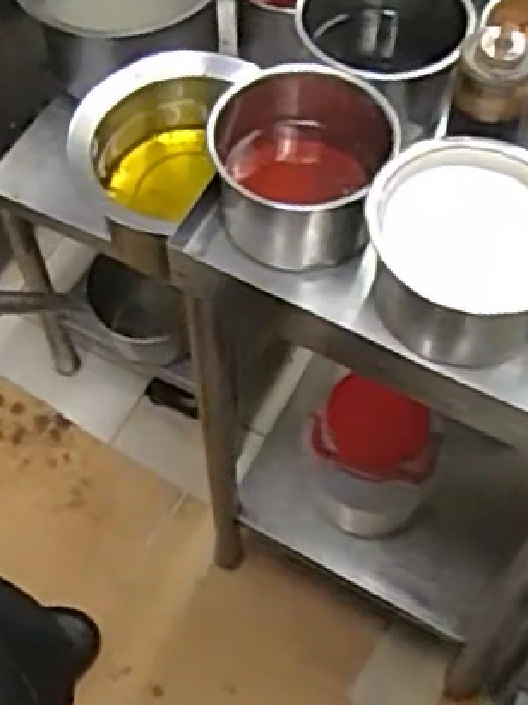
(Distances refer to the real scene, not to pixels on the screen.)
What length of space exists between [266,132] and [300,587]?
767 mm

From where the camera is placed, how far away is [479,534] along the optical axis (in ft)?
4.50

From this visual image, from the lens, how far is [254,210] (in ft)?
2.89

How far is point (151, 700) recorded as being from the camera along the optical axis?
4.567ft

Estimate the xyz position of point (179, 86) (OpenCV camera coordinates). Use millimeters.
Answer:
(-96, -302, 1134)

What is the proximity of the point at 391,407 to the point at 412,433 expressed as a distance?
3.5 cm

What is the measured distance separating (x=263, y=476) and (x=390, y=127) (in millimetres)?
606

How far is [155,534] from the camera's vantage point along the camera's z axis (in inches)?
58.54

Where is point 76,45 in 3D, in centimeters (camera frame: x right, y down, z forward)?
(-23.3, -38.0, 122.1)

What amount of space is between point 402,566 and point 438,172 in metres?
0.65

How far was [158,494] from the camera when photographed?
59.24 inches

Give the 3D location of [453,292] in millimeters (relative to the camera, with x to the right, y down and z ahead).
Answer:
(131, -44, 733)

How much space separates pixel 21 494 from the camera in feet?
5.01

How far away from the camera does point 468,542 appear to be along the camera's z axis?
137.1 centimetres

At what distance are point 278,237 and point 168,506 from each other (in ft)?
2.31

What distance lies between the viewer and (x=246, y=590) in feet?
4.77

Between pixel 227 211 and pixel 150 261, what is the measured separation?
276 mm

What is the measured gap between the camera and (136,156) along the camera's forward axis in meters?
1.15
